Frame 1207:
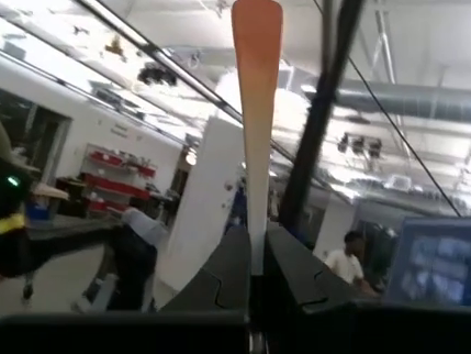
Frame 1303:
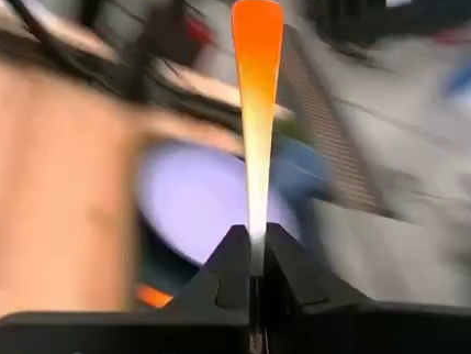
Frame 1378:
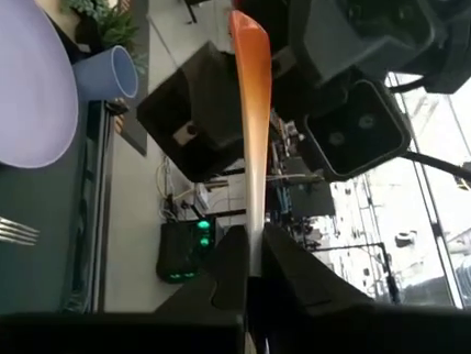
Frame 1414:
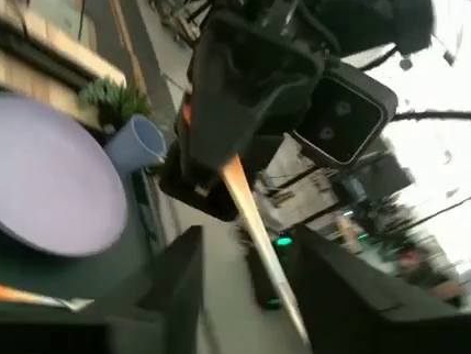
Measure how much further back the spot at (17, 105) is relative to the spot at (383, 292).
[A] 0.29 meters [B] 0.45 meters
B

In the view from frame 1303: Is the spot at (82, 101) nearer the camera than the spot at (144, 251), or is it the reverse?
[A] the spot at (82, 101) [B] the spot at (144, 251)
B

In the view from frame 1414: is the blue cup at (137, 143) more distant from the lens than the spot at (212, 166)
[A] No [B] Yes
B

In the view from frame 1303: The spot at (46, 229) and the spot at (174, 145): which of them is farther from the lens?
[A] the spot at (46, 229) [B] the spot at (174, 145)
B

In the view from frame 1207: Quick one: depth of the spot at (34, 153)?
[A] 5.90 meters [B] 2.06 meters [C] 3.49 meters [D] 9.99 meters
A

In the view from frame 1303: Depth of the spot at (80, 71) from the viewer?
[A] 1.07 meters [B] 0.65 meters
B

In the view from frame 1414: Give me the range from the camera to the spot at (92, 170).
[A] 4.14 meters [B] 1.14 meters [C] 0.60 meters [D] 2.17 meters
C

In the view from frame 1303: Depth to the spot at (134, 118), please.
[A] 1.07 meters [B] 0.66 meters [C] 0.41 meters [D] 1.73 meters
B

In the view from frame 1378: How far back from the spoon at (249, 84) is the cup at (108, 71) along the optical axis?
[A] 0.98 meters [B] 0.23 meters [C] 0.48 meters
C

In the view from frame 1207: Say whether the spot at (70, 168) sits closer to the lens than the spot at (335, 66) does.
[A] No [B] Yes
A

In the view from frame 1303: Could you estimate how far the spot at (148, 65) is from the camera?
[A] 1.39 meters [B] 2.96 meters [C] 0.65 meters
C

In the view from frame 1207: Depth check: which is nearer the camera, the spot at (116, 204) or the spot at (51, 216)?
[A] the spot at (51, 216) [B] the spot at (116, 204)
A

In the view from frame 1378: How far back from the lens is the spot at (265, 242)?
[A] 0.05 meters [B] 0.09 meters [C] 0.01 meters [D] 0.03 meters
B

